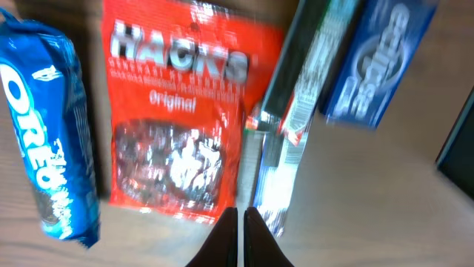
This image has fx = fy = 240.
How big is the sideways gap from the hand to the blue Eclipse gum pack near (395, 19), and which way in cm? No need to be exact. 9 right
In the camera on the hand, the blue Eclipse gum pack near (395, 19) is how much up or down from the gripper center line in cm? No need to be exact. 7 up
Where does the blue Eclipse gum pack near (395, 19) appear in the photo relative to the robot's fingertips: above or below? above
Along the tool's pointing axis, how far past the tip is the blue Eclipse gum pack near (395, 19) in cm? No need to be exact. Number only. 7
